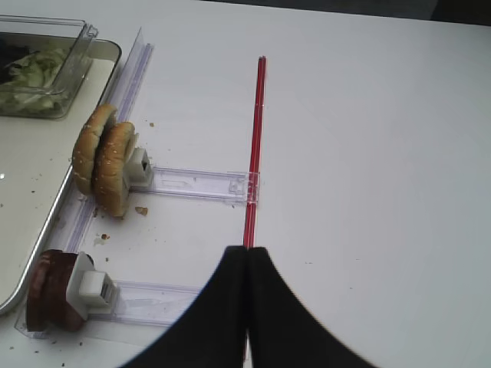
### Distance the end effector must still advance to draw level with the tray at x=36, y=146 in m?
0.296 m

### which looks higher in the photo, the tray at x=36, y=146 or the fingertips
the tray at x=36, y=146

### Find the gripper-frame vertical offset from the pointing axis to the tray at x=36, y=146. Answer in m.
down by 0.059 m

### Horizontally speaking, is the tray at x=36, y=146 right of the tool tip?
no

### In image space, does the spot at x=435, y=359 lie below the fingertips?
yes

